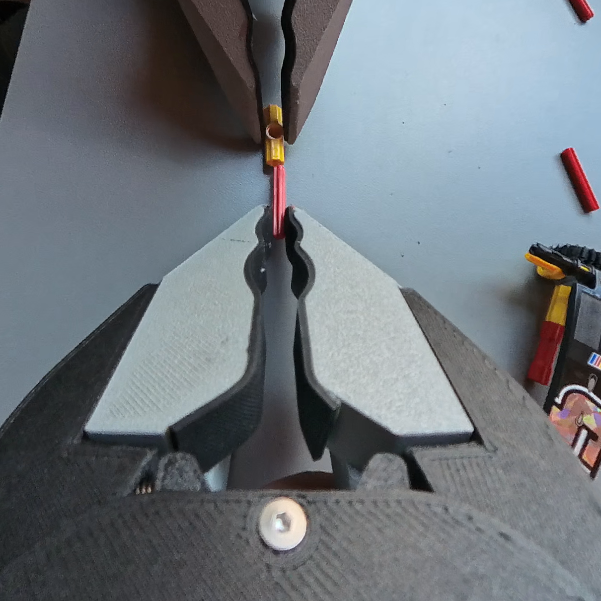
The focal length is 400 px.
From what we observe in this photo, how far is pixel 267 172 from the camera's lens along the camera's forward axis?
0.512ft

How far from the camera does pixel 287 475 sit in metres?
0.146

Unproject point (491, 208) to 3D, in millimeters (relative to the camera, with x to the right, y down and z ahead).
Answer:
(84, -43, 177)

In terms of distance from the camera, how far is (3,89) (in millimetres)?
230

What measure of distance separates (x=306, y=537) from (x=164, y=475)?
0.022 meters

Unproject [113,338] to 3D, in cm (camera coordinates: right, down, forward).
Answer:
(-3.8, 0.7, 8.1)

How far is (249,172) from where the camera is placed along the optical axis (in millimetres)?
155

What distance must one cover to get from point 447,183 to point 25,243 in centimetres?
16.9

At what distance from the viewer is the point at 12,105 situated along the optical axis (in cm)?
13.7

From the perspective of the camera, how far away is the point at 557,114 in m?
0.192

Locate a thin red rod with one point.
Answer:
(277, 197)

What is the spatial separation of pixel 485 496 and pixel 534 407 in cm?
2.0

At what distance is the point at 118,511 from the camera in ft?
0.176

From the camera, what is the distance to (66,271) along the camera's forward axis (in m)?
0.136
